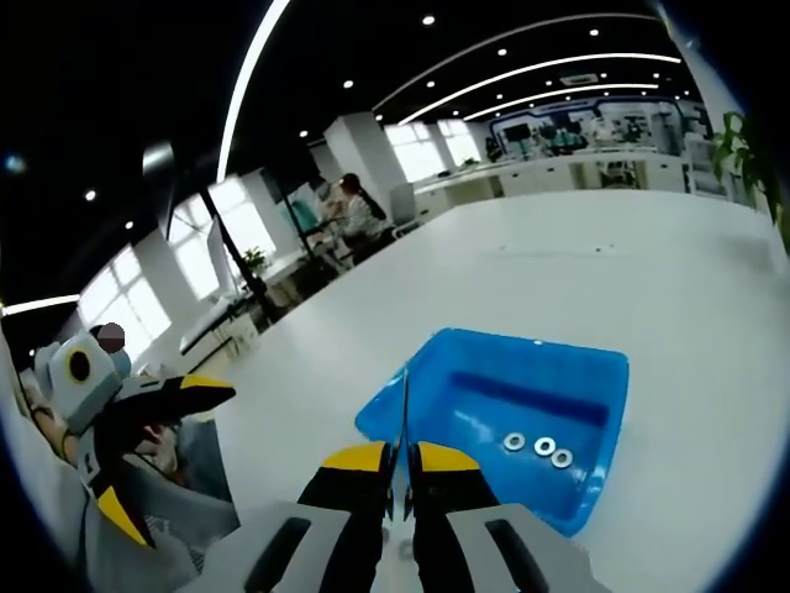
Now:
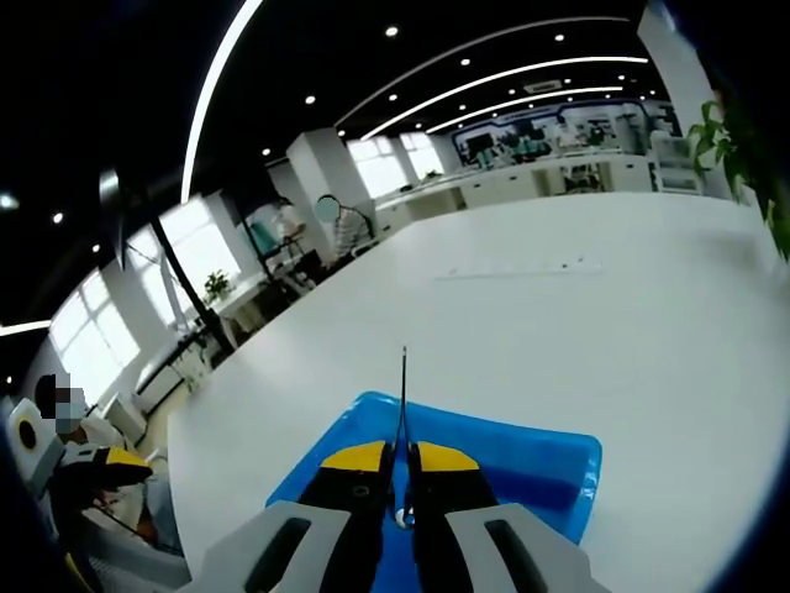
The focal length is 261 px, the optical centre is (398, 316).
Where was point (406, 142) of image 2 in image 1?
[444, 129]
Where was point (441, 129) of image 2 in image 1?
[478, 117]
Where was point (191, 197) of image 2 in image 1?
[227, 176]
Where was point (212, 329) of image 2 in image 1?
[259, 296]
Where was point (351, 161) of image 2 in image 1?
[388, 145]
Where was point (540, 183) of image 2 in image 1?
[576, 176]
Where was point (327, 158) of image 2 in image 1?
[365, 142]
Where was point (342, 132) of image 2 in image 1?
[380, 117]
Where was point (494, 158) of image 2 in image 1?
[531, 149]
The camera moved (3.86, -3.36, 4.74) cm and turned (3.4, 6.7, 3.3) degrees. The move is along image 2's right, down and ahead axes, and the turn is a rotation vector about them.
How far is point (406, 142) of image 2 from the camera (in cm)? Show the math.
In image 1: (444, 129)
Lens distortion: too large to triangulate
Estimated depth ≈ 517.5 cm
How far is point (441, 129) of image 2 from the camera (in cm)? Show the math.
In image 1: (478, 117)
Lens distortion: too large to triangulate
Estimated depth ≈ 511.9 cm
